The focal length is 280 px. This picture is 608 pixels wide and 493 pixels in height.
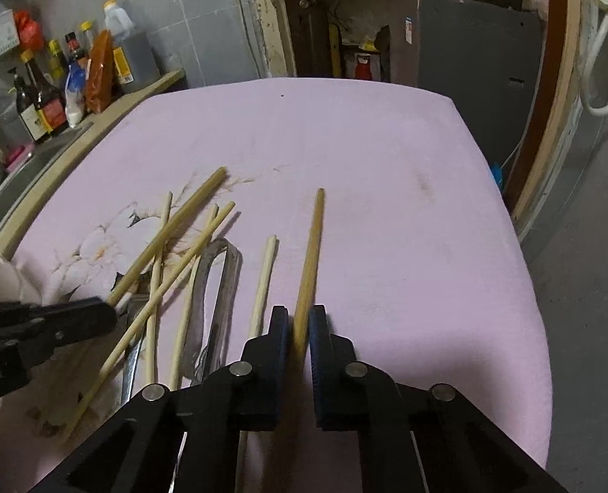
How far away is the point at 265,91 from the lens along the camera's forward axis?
0.982ft

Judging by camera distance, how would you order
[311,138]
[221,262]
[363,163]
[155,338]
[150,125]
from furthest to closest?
[150,125]
[311,138]
[363,163]
[221,262]
[155,338]

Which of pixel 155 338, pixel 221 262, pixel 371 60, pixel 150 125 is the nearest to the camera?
pixel 155 338

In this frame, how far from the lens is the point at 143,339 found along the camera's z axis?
0.13 meters

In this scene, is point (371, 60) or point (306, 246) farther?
point (371, 60)

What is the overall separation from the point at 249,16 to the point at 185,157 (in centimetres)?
43.5

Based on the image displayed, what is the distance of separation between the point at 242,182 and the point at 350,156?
0.272 feet

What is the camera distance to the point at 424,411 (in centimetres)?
6.5

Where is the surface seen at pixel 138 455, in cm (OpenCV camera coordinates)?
(-3.7, 4.9, 4.3)

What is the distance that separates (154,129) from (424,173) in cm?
30.3

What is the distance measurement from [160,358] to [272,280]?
73 millimetres

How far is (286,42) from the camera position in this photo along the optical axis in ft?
1.62

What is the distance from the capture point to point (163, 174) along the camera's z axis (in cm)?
22.2

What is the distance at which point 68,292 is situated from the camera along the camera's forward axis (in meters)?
0.15

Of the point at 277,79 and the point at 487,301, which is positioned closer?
the point at 487,301

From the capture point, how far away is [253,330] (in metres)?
0.13

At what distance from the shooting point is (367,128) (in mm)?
227

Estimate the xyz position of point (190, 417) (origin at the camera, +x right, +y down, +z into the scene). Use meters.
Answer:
(-0.031, 0.048, 0.064)

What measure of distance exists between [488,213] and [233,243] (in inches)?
6.38

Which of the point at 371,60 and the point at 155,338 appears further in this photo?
the point at 371,60

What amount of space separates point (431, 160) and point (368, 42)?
5.327ft

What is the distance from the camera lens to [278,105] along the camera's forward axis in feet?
0.89

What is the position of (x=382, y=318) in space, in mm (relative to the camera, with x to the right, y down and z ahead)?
(36, 33, 124)
